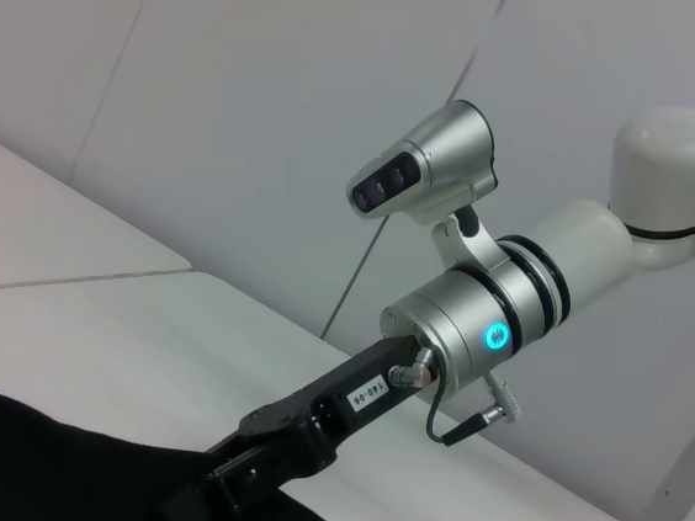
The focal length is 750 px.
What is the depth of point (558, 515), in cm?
69.5
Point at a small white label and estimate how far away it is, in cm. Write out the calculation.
Pixel: (362, 397)
Edges: (351, 404), (385, 382)
Size in pixels = sqrt((385 - 351)^2 + (404 - 382)^2) = 40 px
Real size ≈ 2.2 cm
Distance from the camera = focal length * real size / size in pixels = 750 * 2.2 / 40 = 41.3 cm
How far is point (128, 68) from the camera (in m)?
0.929
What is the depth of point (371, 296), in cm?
86.8
